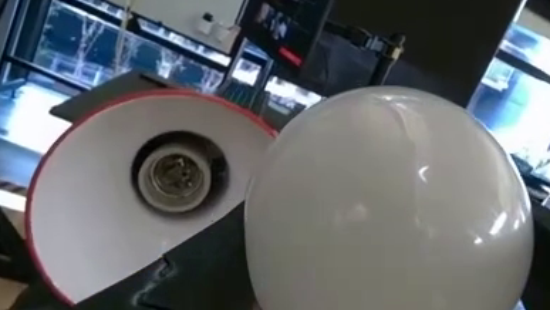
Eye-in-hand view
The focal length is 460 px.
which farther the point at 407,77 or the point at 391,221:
The point at 407,77
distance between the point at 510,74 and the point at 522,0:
60 cm
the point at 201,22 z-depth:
295 cm
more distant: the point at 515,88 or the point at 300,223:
The point at 515,88
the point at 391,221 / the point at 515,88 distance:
406 cm
